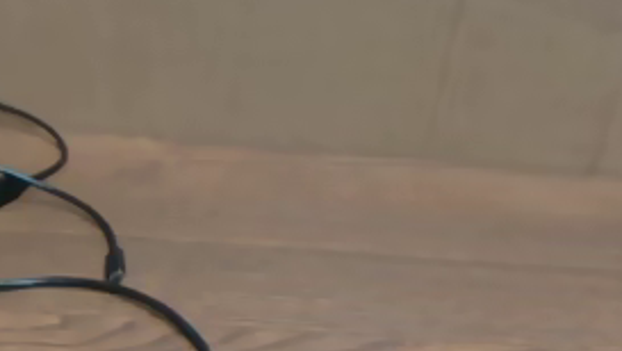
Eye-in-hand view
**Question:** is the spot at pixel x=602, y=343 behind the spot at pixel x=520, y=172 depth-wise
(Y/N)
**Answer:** N

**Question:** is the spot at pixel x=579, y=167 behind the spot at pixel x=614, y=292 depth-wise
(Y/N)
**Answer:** Y

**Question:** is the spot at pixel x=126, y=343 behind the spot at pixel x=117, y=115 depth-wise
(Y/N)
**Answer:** N

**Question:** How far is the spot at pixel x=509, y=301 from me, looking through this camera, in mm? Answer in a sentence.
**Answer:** The spot at pixel x=509, y=301 appears at a camera distance of 453 millimeters.

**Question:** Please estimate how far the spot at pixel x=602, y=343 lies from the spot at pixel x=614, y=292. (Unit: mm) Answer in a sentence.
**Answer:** Between the spot at pixel x=602, y=343 and the spot at pixel x=614, y=292, the distance is 64 millimeters.

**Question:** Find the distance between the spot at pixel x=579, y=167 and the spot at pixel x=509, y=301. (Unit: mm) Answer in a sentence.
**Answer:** The actual distance between the spot at pixel x=579, y=167 and the spot at pixel x=509, y=301 is close to 244 millimeters.

